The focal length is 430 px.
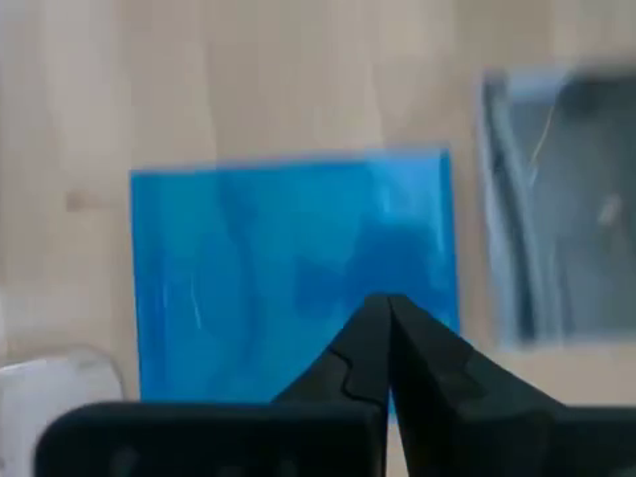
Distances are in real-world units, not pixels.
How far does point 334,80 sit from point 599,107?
0.14m

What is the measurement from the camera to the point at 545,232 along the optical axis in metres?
0.21

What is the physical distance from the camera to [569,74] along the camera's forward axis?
0.693 ft

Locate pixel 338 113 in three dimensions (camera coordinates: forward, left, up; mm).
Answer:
(230, -11, 67)

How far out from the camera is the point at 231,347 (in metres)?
0.23

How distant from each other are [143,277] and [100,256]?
0.096 feet

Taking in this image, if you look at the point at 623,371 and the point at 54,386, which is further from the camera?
the point at 54,386

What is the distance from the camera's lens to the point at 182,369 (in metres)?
0.24

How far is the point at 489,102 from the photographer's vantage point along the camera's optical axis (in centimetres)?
21.8

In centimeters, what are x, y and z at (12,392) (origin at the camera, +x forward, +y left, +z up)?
(25.3, 17.4, -8.8)

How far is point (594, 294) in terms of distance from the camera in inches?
8.18

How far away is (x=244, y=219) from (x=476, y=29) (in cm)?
15.8

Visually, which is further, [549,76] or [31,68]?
[31,68]

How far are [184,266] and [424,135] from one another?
147mm

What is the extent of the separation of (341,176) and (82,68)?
16.3cm

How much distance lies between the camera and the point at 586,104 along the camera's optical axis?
209 millimetres

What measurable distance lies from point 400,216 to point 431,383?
16.5cm

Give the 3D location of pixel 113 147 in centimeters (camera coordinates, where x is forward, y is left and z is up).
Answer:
(24.8, 11.5, 5.1)

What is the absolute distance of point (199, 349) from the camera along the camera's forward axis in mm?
236

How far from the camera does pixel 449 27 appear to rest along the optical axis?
22.2 centimetres
